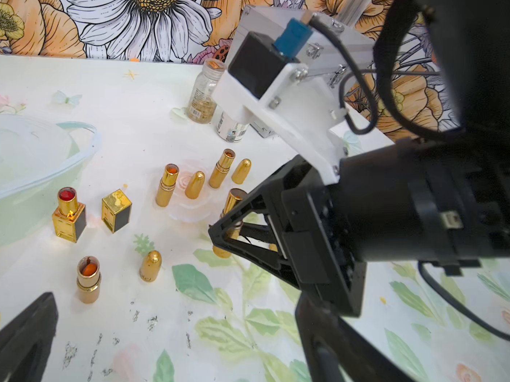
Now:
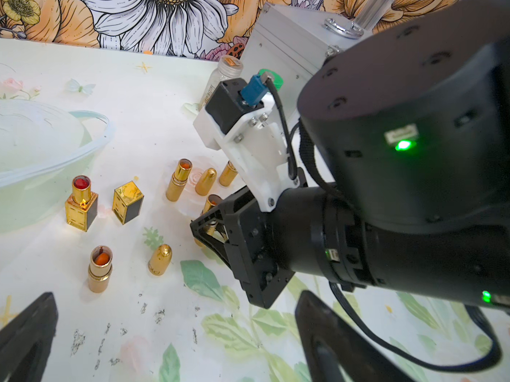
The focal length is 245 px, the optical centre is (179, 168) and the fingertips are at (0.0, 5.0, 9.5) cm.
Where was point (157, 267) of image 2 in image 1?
[148, 273]
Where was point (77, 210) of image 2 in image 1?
[65, 221]
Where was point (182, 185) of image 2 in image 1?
[170, 190]
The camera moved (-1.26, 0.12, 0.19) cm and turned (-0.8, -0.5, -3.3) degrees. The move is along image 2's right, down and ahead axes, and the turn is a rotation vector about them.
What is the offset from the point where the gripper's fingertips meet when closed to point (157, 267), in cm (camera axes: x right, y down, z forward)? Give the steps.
Same point in image 1: (148, 273)
Lens distortion: small
Corrected for the turn = (148, 273) rotated by (0.8, 0.5, 3.3) degrees = (144, 267)
Parallax in x = 144 - 157 = -13 px
Pixels from centre = 144 - 179 = -35 px
Depth = (focal length * move right - pixels from centre * move ahead) / parallax = (245 * (-1.26) - (-35) * 0.19) / (-13) = (-308.7 - (-6.65)) / (-13) = -302.05 / (-13) = 23.2 cm
Right of the camera ~ -2.1 cm
Down from the camera ~ 8.8 cm
From the fingertips = (right, down, depth) - fingertips = (-2.1, 8.8, 23.2) - (0.0, 5.0, 9.5) = (-2.1, 3.8, 13.7) cm
Between the fingers? no
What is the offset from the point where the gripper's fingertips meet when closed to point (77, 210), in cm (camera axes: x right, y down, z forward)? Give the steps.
Same point in image 1: (65, 221)
Lens distortion: small
Corrected for the turn = (65, 221) rotated by (0.8, 0.5, 3.3) degrees = (65, 211)
Parallax in x = 65 - 77 = -12 px
Pixels from centre = 65 - 179 = -114 px
Depth = (focal length * move right - pixels from centre * move ahead) / parallax = (245 * (-1.26) - (-114) * 0.19) / (-12) = (-308.7 - (-21.66)) / (-12) = -287.04 / (-12) = 23.9 cm
Right of the camera ~ -10.0 cm
Down from the camera ~ 3.8 cm
From the fingertips = (right, down, depth) - fingertips = (-10.0, 3.8, 23.9) - (0.0, 5.0, 9.5) = (-10.0, -1.2, 14.4) cm
Between the fingers? no
